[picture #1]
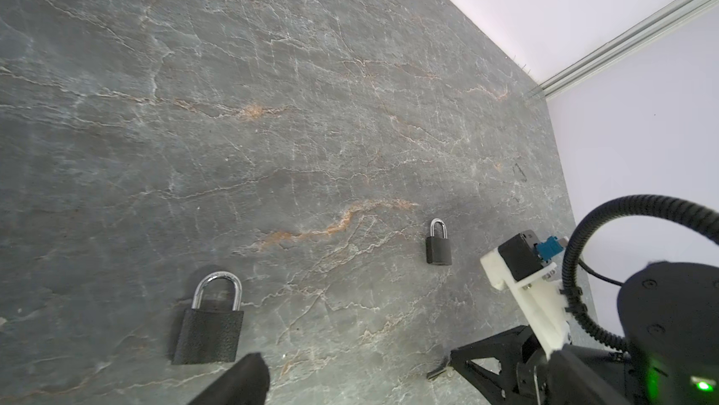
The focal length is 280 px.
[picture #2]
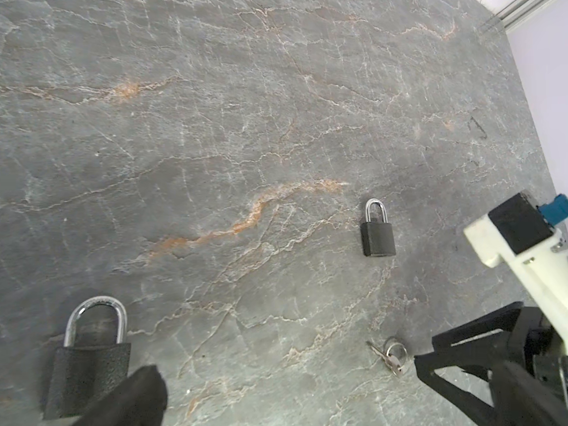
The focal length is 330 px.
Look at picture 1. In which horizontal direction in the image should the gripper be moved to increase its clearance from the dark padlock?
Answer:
right
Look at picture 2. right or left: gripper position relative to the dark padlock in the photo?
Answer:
left
